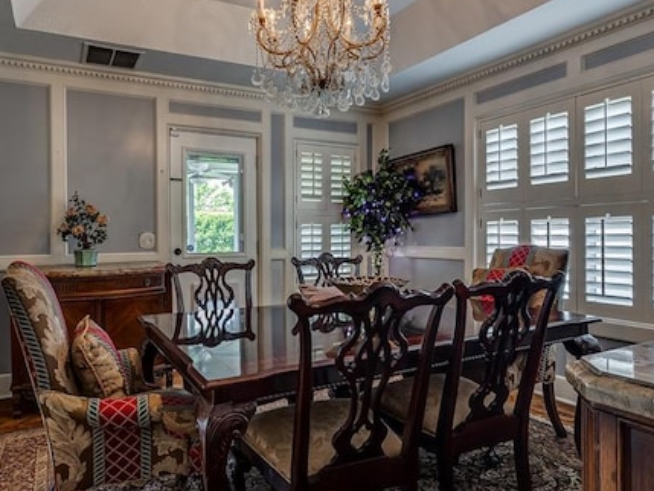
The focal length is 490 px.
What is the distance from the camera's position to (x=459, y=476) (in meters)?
2.40

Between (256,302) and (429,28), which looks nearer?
(429,28)

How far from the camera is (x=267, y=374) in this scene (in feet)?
4.93

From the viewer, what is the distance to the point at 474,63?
3.94m

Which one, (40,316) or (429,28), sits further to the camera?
(429,28)

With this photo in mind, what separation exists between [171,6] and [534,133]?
2.77m

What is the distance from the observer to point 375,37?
2602 millimetres

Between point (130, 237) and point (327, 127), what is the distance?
2161 millimetres

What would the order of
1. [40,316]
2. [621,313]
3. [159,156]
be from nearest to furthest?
[40,316], [621,313], [159,156]

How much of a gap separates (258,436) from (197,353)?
37 cm

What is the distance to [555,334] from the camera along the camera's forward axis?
7.29 feet

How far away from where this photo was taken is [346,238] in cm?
505

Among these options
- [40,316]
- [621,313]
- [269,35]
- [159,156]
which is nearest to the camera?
[40,316]

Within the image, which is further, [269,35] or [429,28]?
[429,28]

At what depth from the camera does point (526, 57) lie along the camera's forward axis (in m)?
3.73

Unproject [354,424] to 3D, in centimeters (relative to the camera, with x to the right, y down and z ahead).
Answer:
(8, 55, 152)

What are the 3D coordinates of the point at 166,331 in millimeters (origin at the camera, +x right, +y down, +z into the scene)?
(-723, 388, 2154)

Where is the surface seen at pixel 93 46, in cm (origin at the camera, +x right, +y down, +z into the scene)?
(-164, -139, 333)

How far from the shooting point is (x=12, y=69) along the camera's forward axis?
3479 mm

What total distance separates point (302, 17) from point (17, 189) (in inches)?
98.7

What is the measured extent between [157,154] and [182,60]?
31.8 inches

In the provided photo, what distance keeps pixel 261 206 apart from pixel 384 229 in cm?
116

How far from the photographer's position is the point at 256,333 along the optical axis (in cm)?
214
